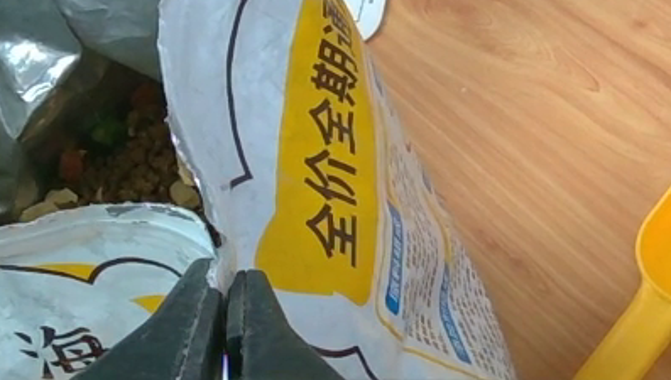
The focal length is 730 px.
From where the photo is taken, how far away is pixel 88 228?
0.151 m

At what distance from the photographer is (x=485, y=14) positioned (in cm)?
51.1

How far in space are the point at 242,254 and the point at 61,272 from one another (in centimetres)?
4.6

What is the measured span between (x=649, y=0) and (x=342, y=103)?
36.0 cm

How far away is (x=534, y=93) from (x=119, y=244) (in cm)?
36.9

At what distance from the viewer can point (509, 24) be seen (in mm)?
501

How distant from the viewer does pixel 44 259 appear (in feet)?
0.519

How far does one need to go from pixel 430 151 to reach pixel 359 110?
0.279 m

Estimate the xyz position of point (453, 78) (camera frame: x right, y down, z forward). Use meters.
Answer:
(0.077, -0.074, 0.493)

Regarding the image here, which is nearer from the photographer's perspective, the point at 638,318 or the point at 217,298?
the point at 217,298

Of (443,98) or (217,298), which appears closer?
(217,298)

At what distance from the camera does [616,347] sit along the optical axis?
1.212 feet

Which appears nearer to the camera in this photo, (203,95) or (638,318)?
(203,95)

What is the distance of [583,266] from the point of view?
41.3 centimetres

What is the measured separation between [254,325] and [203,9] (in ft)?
0.282

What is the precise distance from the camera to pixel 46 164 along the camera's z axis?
0.300m

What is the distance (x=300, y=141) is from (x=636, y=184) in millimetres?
308

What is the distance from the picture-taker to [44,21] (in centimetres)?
26.8

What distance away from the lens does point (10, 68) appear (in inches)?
10.87

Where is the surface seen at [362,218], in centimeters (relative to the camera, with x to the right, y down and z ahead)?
(0.6, 0.7, 18.6)

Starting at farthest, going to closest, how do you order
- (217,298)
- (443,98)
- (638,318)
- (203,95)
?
1. (443,98)
2. (638,318)
3. (203,95)
4. (217,298)

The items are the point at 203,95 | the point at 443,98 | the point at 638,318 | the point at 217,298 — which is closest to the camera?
the point at 217,298

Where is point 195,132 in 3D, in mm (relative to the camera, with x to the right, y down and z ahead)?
(-29, -12, 149)
